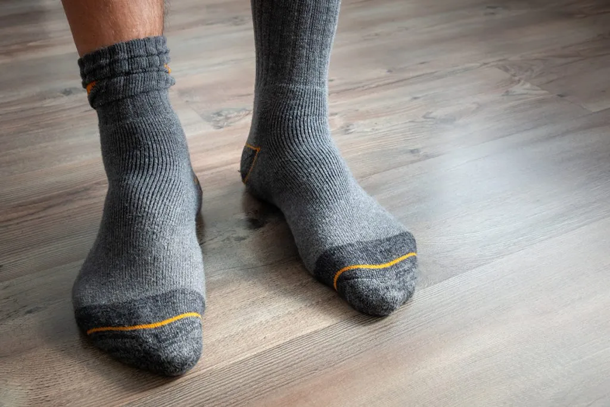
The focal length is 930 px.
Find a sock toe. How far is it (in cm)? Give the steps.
Position in the image: (149, 330)
Edge pixels: (79, 325), (200, 334)
Size in the image = sqrt((200 - 79)^2 + (334 - 325)^2) = 121 px
Physical size: about 10.1 cm
Depth = focal length * physical size / size in the image = 930 * 10.1 / 121 = 77.6 cm
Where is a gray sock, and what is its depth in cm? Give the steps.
Position in the image: (141, 217)
Edge pixels: (131, 42), (153, 371)
Size in the image = sqrt((153 - 131)^2 + (371 - 42)^2) = 330 px
Physical size: about 28.9 cm
Depth = focal length * physical size / size in the image = 930 * 28.9 / 330 = 81.4 cm
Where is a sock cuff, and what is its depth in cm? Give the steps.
Position in the image: (125, 70)
Edge pixels: (83, 81), (168, 57)
Size in the image = sqrt((168 - 83)^2 + (81 - 57)^2) = 88 px
Physical size: about 7.8 cm
Depth = focal length * physical size / size in the image = 930 * 7.8 / 88 = 82.4 cm
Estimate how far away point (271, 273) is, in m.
0.874
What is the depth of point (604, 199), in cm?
98.1
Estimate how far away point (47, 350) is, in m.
0.788
